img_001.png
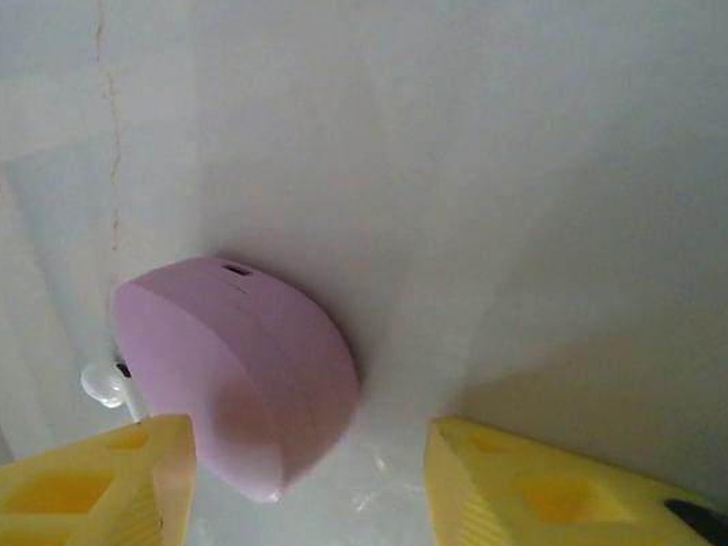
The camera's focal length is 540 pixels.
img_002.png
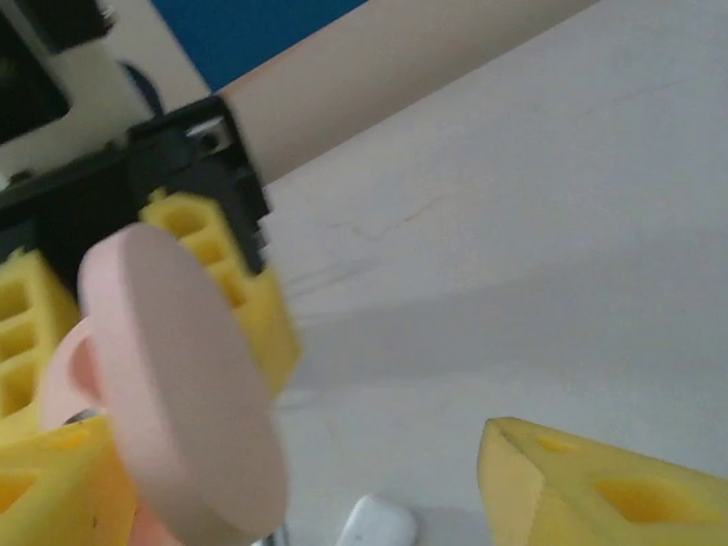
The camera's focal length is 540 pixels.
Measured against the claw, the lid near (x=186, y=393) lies left.
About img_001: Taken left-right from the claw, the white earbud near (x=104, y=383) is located 7.8 centimeters to the left.
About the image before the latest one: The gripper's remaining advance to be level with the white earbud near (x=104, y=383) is 8.9 centimeters.
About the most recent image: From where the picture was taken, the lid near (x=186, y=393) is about 8.0 centimeters away.
